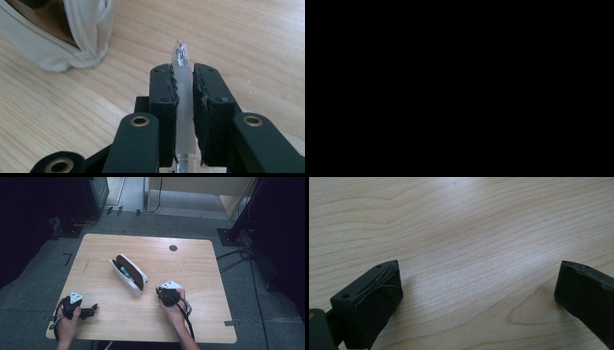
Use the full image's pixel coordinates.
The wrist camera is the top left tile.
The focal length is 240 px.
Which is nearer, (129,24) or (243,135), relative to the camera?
(243,135)

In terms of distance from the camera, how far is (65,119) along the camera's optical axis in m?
0.150

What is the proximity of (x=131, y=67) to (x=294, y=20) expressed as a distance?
127mm

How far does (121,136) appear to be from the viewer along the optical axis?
6.5cm

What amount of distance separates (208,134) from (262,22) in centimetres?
13.1

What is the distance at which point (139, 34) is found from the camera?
177 millimetres

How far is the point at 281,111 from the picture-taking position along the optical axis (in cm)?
13.8

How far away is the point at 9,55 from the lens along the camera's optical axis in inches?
7.04

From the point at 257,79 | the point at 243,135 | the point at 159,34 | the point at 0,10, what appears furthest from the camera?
the point at 159,34

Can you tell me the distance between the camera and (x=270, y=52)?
15.8cm

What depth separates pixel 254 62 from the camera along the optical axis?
0.511 feet

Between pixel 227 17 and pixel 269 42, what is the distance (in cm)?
3.6

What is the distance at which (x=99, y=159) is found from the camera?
6.7 centimetres

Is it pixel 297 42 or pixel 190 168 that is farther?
pixel 297 42

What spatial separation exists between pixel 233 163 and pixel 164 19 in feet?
0.437

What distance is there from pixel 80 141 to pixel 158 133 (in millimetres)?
89

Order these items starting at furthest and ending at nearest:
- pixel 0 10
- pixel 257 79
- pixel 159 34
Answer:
pixel 159 34 > pixel 257 79 > pixel 0 10

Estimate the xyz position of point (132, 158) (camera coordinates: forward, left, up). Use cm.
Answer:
(5.8, 0.5, -1.7)

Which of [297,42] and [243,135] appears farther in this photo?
[297,42]

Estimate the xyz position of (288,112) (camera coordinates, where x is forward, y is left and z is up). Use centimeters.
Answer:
(13.8, -8.0, -1.5)

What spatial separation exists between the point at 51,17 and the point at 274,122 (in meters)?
0.135

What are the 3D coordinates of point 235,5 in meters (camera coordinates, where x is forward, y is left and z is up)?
(0.183, -0.067, 0.065)

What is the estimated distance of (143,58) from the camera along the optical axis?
166 millimetres
